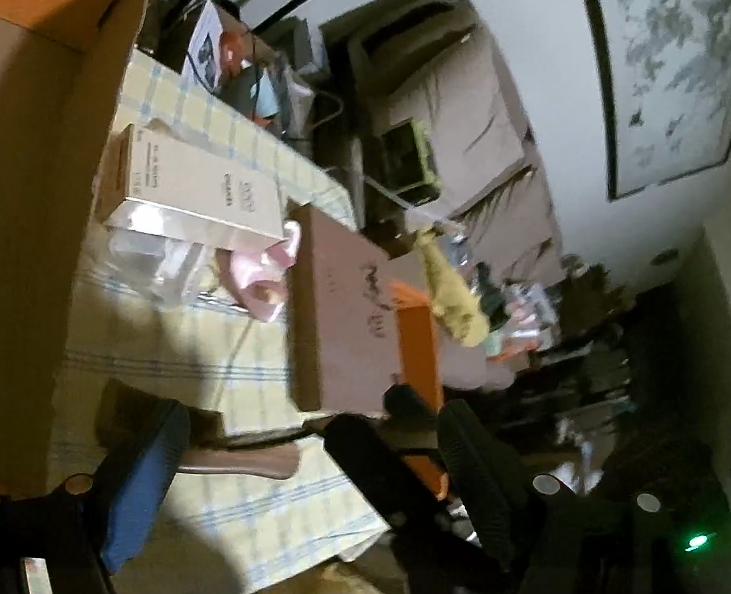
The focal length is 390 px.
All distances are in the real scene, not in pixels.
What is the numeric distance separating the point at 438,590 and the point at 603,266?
11.200 ft

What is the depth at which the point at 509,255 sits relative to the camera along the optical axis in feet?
5.546

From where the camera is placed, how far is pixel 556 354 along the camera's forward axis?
3.541 metres

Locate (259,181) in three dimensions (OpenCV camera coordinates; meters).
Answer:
(-0.068, -0.076, 0.243)

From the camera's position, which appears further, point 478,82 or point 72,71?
point 478,82

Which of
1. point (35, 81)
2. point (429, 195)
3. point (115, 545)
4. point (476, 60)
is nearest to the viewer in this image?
point (115, 545)

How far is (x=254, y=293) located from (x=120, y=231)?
0.361 ft

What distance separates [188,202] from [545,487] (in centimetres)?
19.7

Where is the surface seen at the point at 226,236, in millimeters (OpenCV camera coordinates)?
(-83, -37, 224)

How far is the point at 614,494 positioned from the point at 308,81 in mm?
936

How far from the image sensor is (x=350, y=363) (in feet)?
1.113

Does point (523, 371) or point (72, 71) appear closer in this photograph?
point (72, 71)

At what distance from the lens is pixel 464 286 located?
120.4cm

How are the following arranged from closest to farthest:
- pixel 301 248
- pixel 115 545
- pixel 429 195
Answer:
pixel 115 545, pixel 301 248, pixel 429 195

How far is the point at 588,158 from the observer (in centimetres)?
156.8

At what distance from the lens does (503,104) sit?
1029 mm

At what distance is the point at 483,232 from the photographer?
1.468 metres

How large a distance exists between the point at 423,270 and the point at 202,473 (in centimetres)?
102.4

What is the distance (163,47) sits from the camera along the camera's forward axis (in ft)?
1.627

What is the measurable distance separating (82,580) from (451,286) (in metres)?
1.190

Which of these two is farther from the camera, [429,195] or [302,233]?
[429,195]

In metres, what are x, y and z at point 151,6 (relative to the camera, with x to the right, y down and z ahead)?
(-0.340, -0.499, 0.454)

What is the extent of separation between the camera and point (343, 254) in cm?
37.7
